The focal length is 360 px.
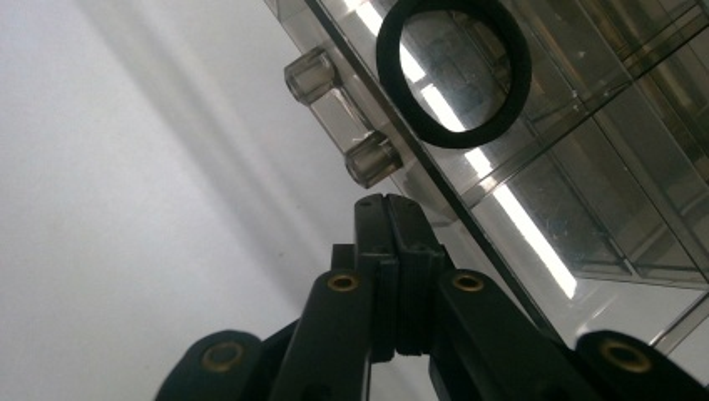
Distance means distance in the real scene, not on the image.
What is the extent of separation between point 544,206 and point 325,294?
0.519 ft

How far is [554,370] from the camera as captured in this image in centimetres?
5.1

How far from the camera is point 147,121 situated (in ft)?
0.511

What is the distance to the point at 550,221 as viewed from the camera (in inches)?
7.32

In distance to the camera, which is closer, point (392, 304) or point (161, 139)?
point (392, 304)

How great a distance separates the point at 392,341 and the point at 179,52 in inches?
6.06

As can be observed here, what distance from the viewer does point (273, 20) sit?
17.1cm

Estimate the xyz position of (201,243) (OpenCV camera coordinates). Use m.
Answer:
(-0.065, 0.018, 0.154)

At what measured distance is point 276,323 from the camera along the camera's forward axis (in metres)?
0.156

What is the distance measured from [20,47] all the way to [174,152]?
0.245ft

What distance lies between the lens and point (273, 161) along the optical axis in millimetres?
164

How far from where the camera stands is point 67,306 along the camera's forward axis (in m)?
0.142

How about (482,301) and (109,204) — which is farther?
(109,204)

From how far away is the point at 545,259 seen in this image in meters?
0.183

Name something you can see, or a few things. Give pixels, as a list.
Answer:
- ring (453, 74)
- clear latch (343, 124)

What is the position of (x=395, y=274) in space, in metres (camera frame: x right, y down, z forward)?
(0.009, 0.016, 0.076)

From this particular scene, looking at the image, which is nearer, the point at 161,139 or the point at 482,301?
the point at 482,301

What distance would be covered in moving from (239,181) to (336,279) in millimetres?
102
